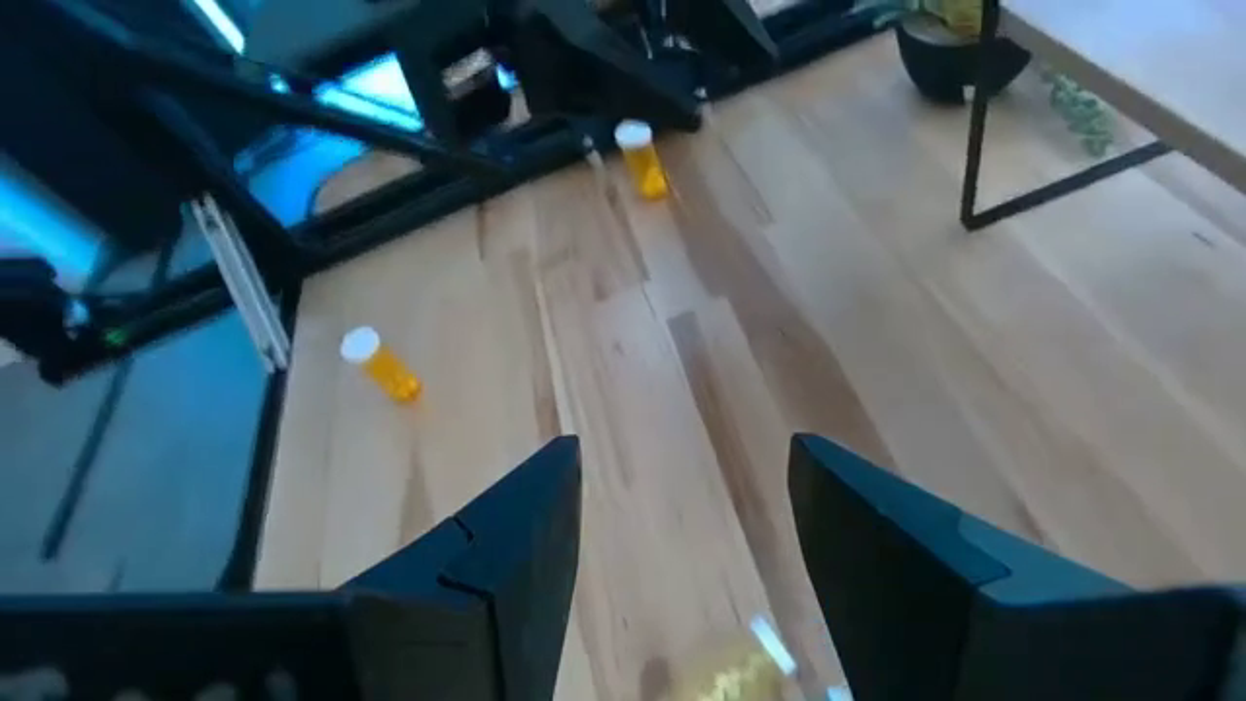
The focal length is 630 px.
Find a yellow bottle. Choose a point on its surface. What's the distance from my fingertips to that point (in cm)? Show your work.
Where the fingertips would meet: pixel (697, 459), depth ≈ 10.9 cm
Yellow bottle: pixel (365, 351), depth ≈ 42.8 cm
Forward = object depth − fingertip depth = 42.8 − 10.9 = 31.9 cm
Right of the fingertips ≈ -19.5 cm
Down from the fingertips ≈ -1.9 cm
Distance = √(forward² + right² + down²) = √(31.9² + (-19.5)² + (-1.9)²) = 37.4 cm
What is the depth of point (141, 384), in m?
0.588
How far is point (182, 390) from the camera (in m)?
0.562
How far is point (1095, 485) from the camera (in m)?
0.298
